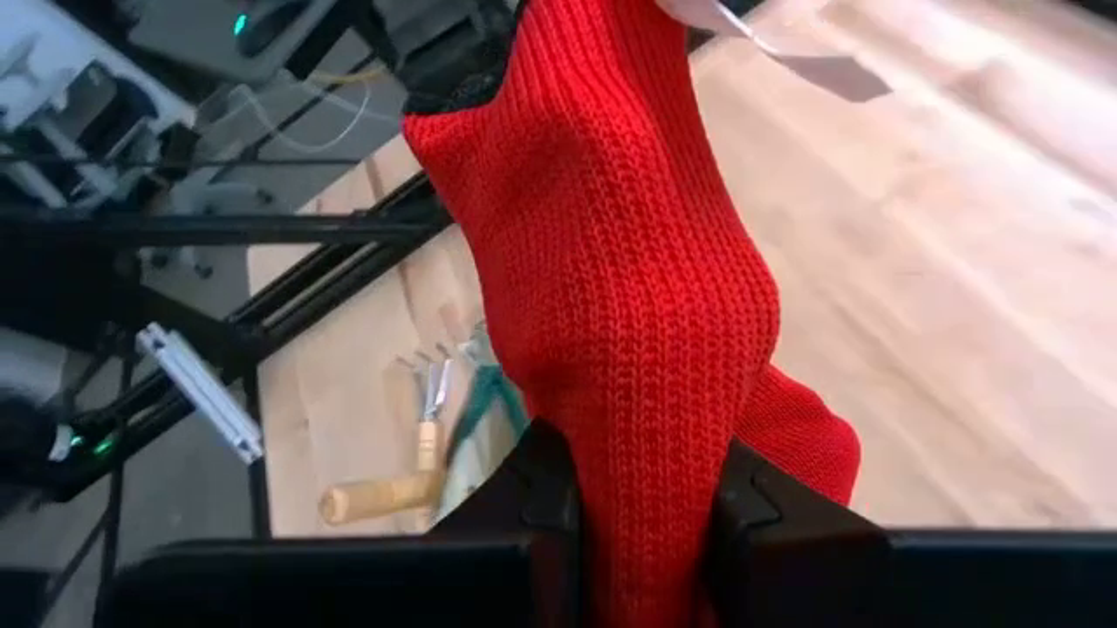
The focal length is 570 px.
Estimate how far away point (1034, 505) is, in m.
0.278
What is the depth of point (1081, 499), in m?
0.272
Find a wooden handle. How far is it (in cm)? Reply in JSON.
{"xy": [355, 499], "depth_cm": 24.2}
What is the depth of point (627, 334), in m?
0.065
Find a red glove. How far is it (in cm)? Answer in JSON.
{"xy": [630, 288], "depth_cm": 6.6}
